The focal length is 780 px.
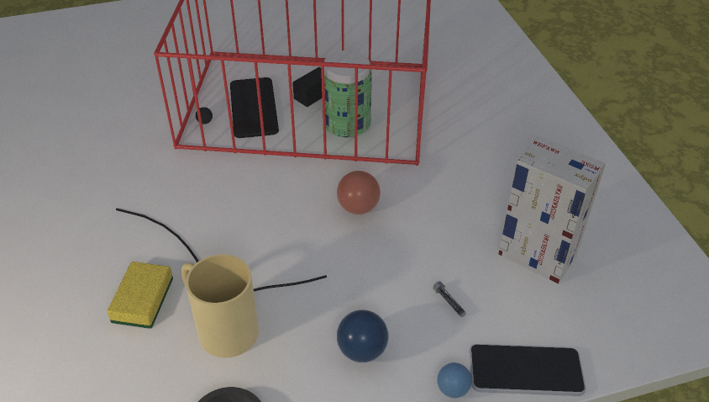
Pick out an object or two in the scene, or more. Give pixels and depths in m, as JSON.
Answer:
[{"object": "phone", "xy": [249, 108], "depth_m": 1.366}, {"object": "ball", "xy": [362, 335], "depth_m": 0.963}, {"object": "jar", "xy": [344, 94], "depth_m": 1.252}]

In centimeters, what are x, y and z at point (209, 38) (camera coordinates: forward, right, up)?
(146.4, -27.3, 30.6)

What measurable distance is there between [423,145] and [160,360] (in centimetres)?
56.4

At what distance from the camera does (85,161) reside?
50.29 inches

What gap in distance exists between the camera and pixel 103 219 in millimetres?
1186

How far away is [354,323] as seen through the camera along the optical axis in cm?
97.1

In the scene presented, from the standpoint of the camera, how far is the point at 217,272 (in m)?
1.01

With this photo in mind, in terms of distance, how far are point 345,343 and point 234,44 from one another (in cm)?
76.4

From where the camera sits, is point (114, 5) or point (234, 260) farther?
point (114, 5)

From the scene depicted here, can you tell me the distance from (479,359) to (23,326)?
609 mm

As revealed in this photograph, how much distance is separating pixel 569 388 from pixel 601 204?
0.35 metres

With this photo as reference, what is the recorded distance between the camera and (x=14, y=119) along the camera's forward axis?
1355 millimetres

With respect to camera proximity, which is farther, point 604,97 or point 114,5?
point 604,97

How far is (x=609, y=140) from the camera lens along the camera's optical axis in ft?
4.33

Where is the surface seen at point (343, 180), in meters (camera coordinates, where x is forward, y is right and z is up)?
(1.165, -0.017, 0.031)

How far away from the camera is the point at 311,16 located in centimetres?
159.3

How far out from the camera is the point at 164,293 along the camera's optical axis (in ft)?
3.52
